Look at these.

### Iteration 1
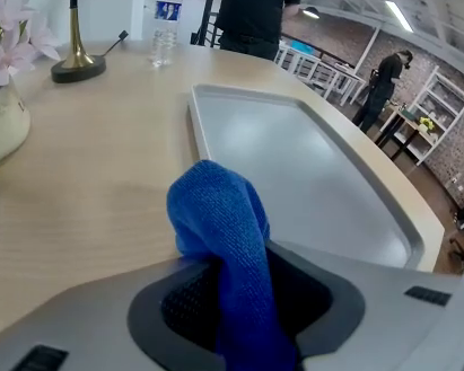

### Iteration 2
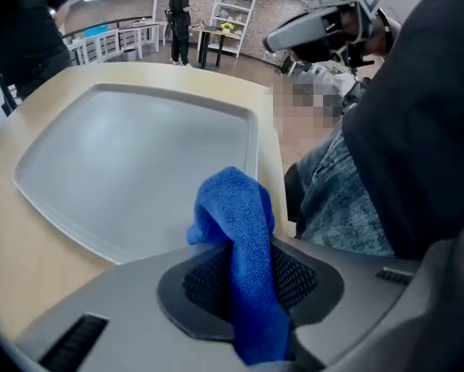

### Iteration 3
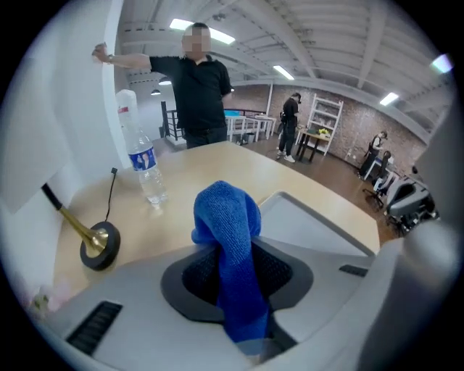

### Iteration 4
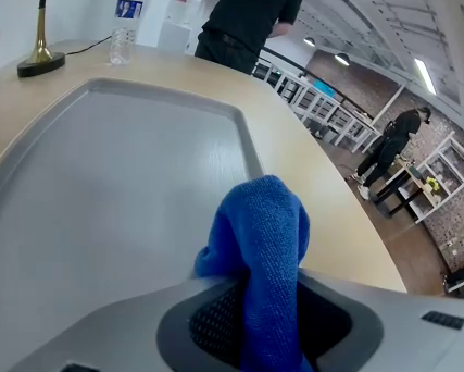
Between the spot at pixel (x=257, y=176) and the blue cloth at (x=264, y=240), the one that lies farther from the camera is the spot at pixel (x=257, y=176).
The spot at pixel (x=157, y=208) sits 129 mm from the camera.
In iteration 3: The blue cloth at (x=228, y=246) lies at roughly 75 mm from the camera.
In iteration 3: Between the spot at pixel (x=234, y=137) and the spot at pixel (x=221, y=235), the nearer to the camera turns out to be the spot at pixel (x=221, y=235).
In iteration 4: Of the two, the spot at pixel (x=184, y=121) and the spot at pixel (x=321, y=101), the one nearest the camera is the spot at pixel (x=184, y=121).
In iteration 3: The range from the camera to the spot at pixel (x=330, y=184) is 1915 mm.
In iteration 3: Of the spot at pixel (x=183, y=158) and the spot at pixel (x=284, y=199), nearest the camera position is the spot at pixel (x=284, y=199).
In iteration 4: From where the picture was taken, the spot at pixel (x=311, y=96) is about 3073 mm away.
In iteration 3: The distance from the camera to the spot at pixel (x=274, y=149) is 3094 mm.
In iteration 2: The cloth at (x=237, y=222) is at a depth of 87 mm.
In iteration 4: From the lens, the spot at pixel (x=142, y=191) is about 133 mm away.
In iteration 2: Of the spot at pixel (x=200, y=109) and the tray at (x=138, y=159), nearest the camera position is the tray at (x=138, y=159).
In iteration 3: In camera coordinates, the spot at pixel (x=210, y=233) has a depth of 93 mm.
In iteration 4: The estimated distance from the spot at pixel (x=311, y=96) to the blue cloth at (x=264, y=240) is 3982 mm.
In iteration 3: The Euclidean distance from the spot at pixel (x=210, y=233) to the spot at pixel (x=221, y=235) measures 18 mm.
